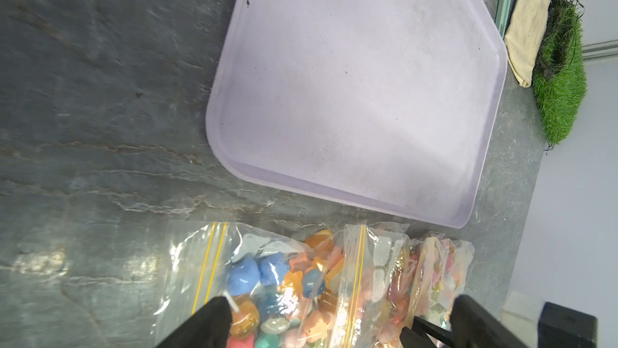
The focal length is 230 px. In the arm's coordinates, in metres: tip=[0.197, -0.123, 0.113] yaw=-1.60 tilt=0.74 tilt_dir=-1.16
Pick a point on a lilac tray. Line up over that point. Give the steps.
Lilac tray: pixel (361, 75)
Spot straight below the gripper: (260, 242)
Error right in the picture ≈ 0.102 m
Error up in the picture ≈ 0.112 m
Picture right, in the arm's axes = (cos(yaw), sin(yaw)) = (cos(-1.60), sin(-1.60)) = (-0.029, -1.000)
Picture up, in the arm's axes = (-sin(yaw), cos(yaw)) = (1.000, -0.029)
Move = error right × picture right + error up × picture up = 0.102 × (-0.029, -1.000) + 0.112 × (1.000, -0.029) = (0.109, -0.105) m
New position = tip + move = (0.197, -0.123) + (0.109, -0.105) = (0.306, -0.228) m
Distance to move = √(0.109² + (-0.105)²) = 0.151 m
Lined up before moving (within 0.02 m)? 0.151 ≥ 0.02, so no
